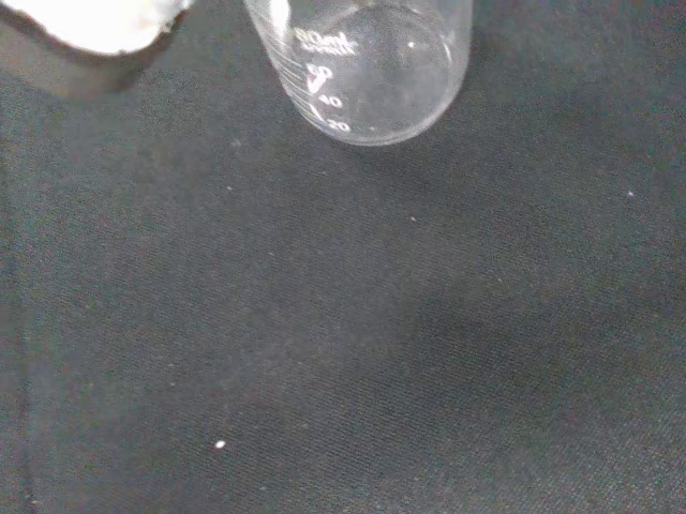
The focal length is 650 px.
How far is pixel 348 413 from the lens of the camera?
0.155 metres

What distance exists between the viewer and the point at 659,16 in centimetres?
17.6

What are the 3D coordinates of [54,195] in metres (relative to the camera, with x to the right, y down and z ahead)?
(-0.080, -0.017, 0.182)

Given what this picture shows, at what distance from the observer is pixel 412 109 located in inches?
6.46

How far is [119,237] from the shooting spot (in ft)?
0.578

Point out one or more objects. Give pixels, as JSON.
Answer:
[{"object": "beaker", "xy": [370, 64]}]

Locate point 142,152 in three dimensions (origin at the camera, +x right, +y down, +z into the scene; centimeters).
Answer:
(-5.7, -2.9, 18.3)

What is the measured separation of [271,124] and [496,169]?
0.203 ft

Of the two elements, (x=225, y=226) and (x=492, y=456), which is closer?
(x=492, y=456)

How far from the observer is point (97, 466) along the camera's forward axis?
0.159m

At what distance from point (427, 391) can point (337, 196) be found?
0.181 ft

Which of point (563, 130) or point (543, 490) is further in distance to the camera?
point (563, 130)

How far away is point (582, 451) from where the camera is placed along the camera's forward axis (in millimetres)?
147

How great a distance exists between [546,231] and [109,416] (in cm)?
11.7

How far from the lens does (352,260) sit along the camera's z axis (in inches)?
6.55

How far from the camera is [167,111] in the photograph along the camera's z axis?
0.186 meters

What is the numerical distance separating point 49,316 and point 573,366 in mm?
132

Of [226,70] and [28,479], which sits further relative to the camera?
[226,70]
